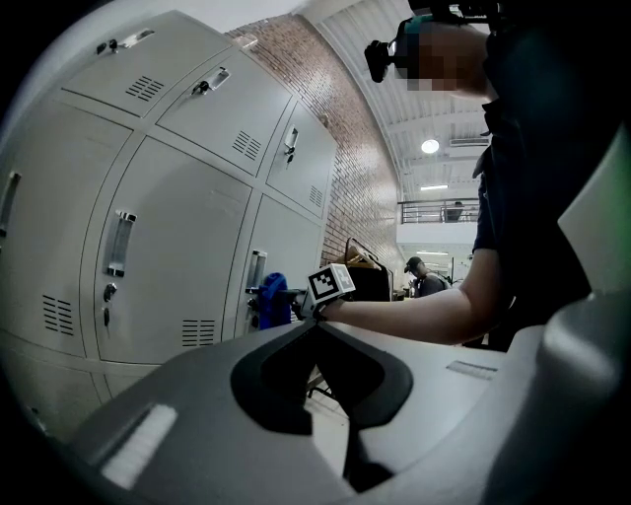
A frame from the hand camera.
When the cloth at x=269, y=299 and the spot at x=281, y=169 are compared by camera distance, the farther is the spot at x=281, y=169.
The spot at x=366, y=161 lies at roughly 2223 millimetres from the camera.
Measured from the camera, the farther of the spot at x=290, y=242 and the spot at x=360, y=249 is the spot at x=360, y=249.
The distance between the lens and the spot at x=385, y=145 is 3635 millimetres.
